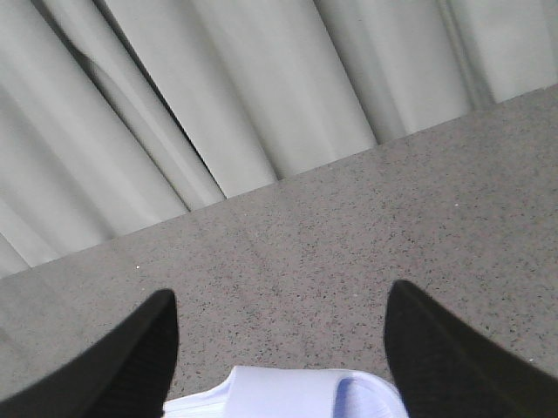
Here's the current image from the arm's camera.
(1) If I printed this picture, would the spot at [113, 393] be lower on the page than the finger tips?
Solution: yes
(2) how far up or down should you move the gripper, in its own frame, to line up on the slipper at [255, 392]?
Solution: down 16.1 centimetres
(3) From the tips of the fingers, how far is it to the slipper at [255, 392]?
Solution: 21.1 centimetres
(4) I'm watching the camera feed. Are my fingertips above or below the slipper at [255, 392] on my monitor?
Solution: above
